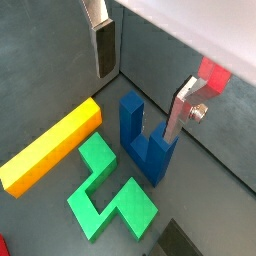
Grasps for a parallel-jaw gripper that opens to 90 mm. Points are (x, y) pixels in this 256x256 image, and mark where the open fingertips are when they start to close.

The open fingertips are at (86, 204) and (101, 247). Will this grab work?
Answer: No

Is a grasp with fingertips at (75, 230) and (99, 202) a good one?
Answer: Yes

